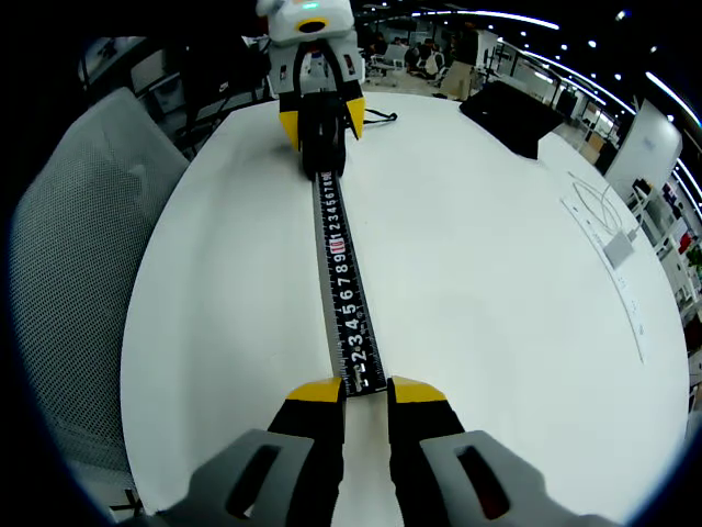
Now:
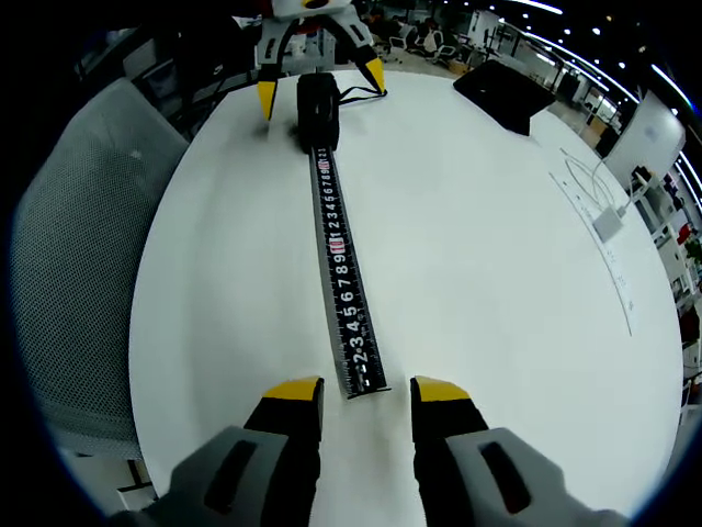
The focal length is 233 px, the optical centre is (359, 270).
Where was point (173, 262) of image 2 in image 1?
[168, 285]
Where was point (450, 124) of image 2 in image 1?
[457, 148]
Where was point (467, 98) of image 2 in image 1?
[474, 121]
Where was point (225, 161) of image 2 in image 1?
[227, 181]
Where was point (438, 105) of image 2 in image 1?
[445, 129]
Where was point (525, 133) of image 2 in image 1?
[533, 156]
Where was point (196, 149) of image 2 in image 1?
[198, 166]
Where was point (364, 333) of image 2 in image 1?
moved
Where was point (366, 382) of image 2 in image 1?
moved
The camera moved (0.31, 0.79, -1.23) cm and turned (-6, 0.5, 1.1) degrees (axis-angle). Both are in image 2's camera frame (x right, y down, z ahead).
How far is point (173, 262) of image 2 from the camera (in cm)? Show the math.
Match in image 1: (168, 285)
Lens distortion: too large to triangulate
Depth by eye ≈ 16.8 cm
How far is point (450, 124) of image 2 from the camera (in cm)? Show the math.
Match in image 1: (457, 148)
Lens distortion: too large to triangulate
Depth by eye ≈ 29.8 cm
